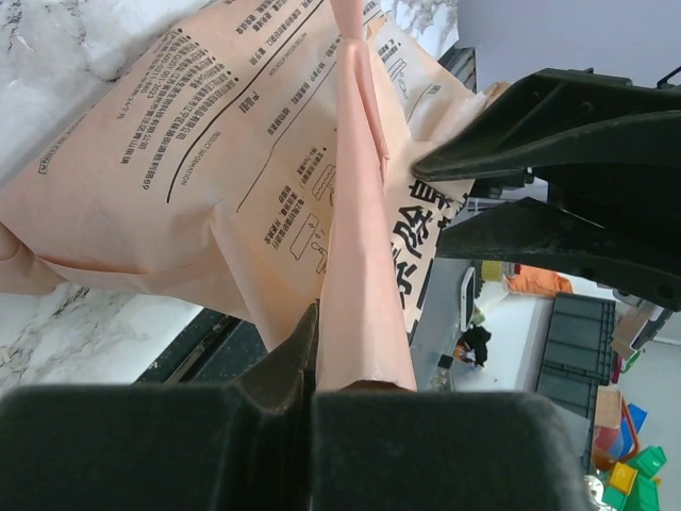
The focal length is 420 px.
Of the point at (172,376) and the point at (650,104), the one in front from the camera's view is the point at (650,104).
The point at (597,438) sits 204 centimeters from the camera.
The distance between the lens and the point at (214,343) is 31 centimeters.
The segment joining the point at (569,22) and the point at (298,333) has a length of 74 centimeters.
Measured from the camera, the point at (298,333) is 11 centimeters away.
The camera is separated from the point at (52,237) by 17 centimeters.
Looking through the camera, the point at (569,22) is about 63 centimeters away.
